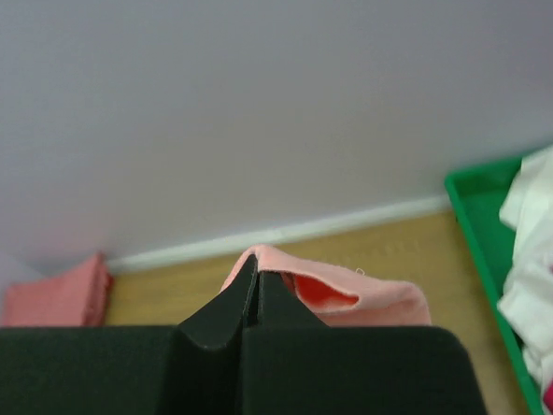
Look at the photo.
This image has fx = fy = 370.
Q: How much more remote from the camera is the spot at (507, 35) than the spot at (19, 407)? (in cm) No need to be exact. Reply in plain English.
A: About 39 centimeters.
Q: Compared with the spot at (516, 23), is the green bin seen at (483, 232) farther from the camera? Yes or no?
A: yes
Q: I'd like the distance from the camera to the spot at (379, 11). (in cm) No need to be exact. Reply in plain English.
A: About 40 centimeters from the camera.
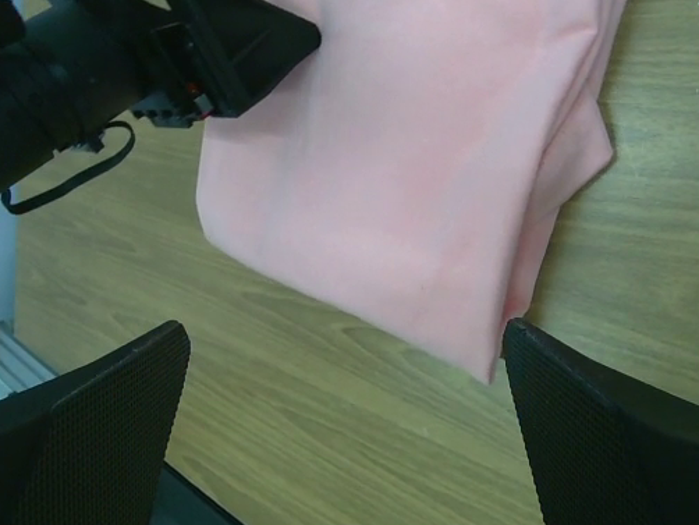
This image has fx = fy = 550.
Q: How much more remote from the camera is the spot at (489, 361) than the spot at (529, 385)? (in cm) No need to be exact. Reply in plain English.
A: About 13 centimeters.
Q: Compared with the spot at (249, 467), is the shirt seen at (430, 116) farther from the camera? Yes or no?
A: no
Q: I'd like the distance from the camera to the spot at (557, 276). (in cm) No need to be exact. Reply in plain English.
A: About 26 centimeters from the camera.
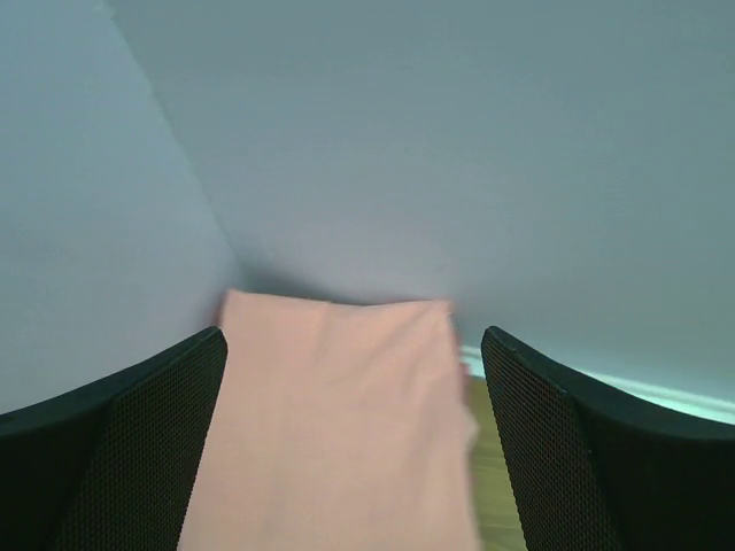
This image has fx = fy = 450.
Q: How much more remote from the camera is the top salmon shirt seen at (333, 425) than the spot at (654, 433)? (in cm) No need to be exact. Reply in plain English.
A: About 34 centimeters.
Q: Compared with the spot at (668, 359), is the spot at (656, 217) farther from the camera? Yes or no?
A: no
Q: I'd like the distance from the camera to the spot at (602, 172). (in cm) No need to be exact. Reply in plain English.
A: About 27 centimeters from the camera.
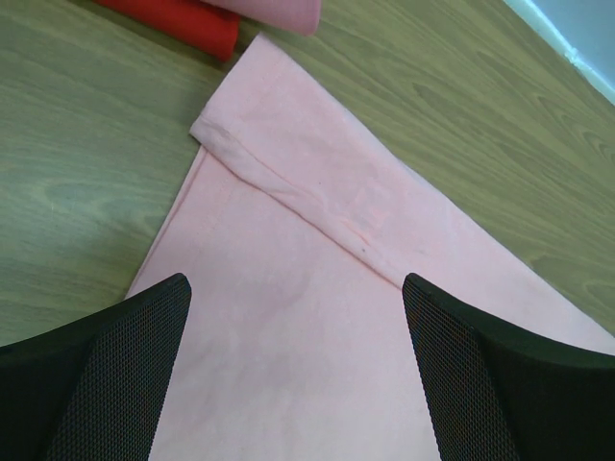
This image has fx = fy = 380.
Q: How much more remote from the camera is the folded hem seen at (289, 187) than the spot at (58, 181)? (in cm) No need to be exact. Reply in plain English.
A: About 6 centimeters.
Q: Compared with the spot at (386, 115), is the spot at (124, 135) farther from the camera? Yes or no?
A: no
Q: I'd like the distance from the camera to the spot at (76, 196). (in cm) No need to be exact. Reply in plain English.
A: About 20 centimeters from the camera.
